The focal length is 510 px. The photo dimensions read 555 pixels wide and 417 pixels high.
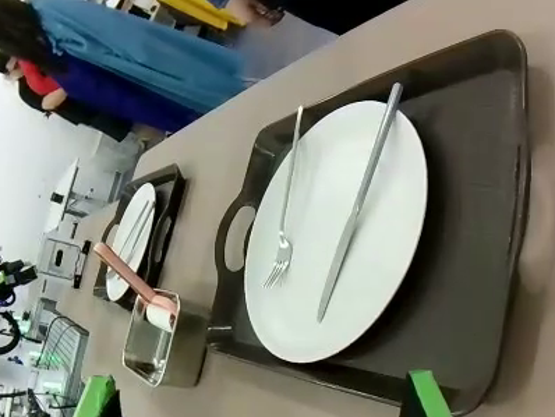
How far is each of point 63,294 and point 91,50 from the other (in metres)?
1.527

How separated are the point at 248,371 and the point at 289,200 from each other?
0.640 feet

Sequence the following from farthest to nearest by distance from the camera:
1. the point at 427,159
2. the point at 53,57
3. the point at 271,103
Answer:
1. the point at 53,57
2. the point at 271,103
3. the point at 427,159

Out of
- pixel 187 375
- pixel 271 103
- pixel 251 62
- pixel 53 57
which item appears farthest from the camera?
pixel 251 62

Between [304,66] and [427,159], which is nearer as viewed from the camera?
[427,159]

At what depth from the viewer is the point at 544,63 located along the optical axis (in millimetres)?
344

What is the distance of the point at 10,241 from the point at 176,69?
339.9 cm

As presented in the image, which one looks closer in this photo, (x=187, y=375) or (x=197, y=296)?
(x=187, y=375)

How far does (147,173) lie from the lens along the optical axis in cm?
117.0

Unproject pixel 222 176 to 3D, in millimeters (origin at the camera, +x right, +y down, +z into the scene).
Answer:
(-85, -50, 780)

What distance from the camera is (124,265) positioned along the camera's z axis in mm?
651

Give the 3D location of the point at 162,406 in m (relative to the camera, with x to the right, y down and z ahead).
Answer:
(-0.171, 0.290, 0.694)

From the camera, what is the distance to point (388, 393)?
0.353 meters

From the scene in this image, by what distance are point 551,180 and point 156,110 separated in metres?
2.398

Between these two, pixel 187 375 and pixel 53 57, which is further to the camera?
pixel 53 57

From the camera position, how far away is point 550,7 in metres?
0.353

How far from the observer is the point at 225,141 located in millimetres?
814

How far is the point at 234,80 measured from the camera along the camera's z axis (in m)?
2.355

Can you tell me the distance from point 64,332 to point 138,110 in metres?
1.202

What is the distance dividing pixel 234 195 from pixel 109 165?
198.59 inches

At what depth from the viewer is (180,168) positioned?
972mm

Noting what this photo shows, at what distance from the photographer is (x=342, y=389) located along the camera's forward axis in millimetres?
392

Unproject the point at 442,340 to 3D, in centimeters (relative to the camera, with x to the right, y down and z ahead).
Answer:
(11.9, 9.3, 34.0)
